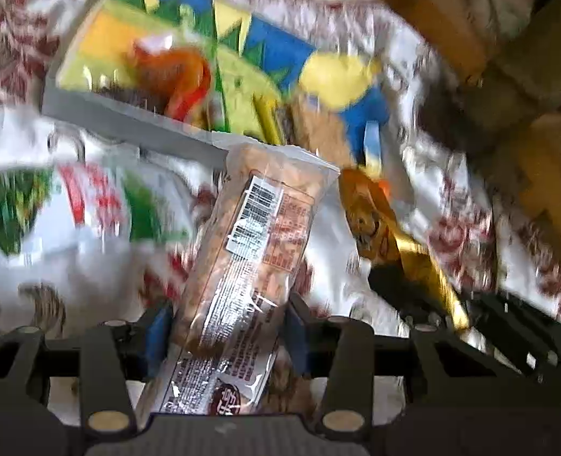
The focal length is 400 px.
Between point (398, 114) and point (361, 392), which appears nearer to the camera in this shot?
point (361, 392)

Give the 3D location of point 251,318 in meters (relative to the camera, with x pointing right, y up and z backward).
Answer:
(-0.010, -0.032, -0.139)

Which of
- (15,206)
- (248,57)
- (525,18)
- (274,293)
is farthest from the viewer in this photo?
(525,18)

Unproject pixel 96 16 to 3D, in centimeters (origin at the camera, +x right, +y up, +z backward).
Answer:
(-17.6, 20.9, -32.4)

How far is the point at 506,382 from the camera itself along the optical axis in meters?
0.069

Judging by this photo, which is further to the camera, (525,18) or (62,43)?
(525,18)

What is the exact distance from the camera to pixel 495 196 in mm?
535

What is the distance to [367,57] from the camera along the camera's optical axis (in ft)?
1.846

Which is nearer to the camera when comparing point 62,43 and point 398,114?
point 62,43

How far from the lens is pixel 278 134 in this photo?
0.364 meters

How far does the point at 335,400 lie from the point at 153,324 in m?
0.063

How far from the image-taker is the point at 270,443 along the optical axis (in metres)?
0.057

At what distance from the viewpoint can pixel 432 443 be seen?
2.15 inches

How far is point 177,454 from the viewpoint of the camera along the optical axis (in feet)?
0.173

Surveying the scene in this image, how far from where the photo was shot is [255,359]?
137 mm

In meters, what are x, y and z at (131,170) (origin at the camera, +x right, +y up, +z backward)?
(-0.097, 0.038, -0.249)

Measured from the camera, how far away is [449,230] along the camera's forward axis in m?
0.469

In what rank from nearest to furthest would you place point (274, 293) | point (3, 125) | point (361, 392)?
point (361, 392) → point (274, 293) → point (3, 125)

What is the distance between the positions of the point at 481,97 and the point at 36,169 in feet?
1.685

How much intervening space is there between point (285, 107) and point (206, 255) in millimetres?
279

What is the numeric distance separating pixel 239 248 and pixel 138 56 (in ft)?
0.779

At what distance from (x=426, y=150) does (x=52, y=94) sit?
450 millimetres

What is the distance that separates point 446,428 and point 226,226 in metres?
0.105
